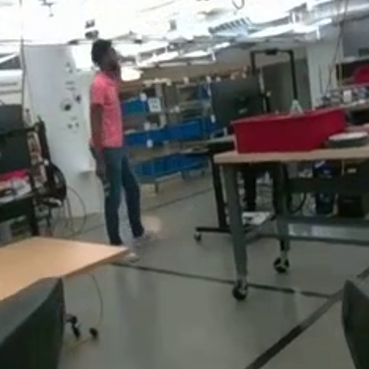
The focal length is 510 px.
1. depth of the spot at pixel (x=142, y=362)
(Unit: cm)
276.6cm
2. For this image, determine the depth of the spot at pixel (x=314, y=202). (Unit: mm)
3894mm
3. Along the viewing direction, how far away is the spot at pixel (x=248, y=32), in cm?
543.8cm
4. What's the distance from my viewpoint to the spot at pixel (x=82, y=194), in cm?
548.9cm
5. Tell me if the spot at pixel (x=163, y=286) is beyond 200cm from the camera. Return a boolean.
True
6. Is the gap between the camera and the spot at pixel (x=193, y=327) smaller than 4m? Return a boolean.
True
